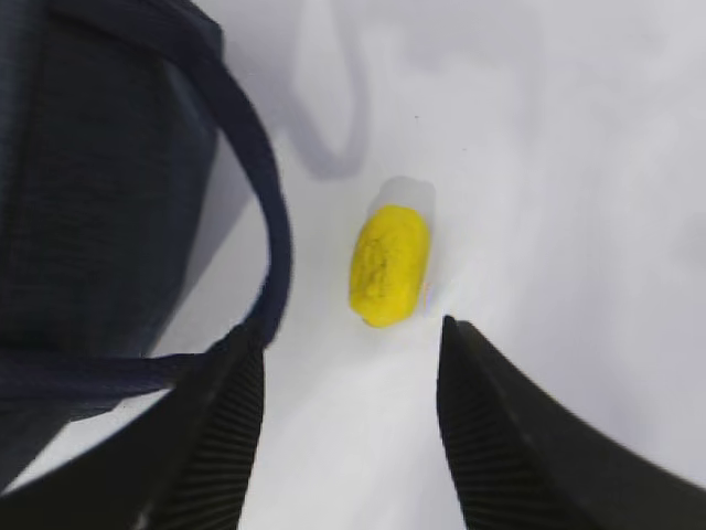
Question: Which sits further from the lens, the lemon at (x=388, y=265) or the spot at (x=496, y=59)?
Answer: the spot at (x=496, y=59)

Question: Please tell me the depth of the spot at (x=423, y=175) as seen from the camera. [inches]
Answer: Depth: 13.5 in.

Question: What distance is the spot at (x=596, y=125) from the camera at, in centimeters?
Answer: That's 34.7 cm.

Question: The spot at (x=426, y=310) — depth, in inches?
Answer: Roughly 13.0 in from the viewpoint.

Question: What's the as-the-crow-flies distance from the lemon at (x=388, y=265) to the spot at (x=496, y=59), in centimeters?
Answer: That's roughly 16.0 cm.

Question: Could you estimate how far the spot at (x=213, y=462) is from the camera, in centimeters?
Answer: Roughly 8.2 cm.

